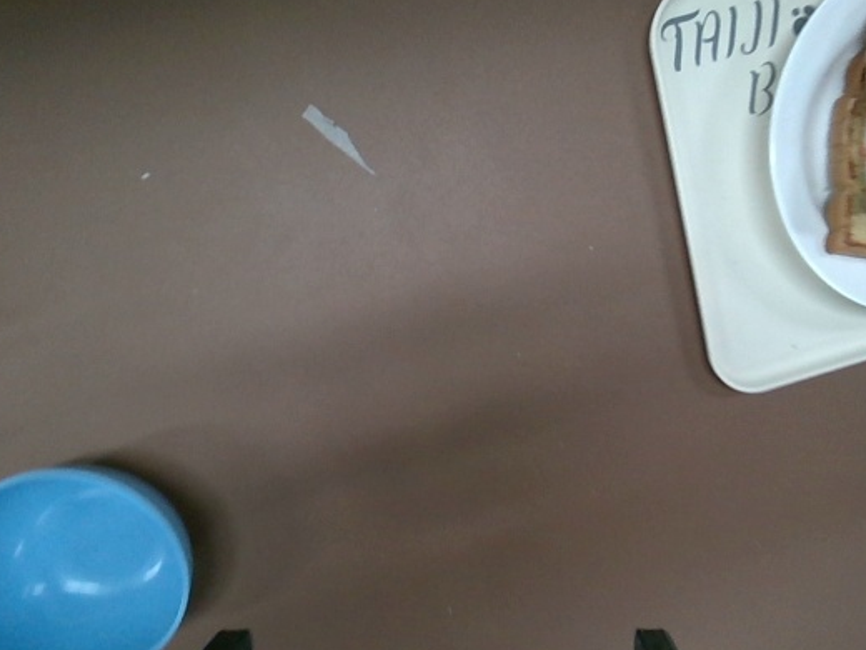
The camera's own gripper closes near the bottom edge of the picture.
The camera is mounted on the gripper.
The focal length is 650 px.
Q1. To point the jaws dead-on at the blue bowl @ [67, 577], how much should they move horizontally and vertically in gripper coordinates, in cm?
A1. Left by 26 centimeters, down by 7 centimeters

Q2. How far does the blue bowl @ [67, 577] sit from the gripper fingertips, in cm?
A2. About 37 centimeters

